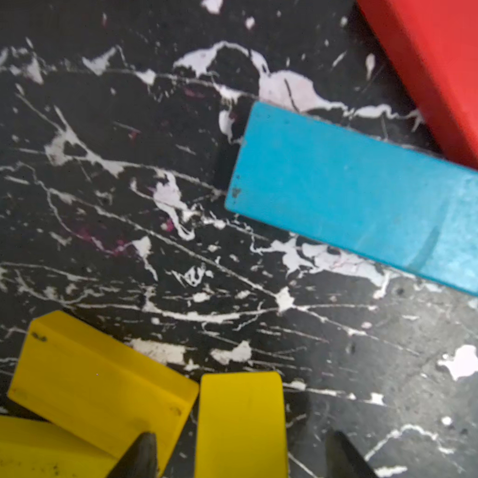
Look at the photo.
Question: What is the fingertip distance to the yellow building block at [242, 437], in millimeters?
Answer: around 3 millimeters

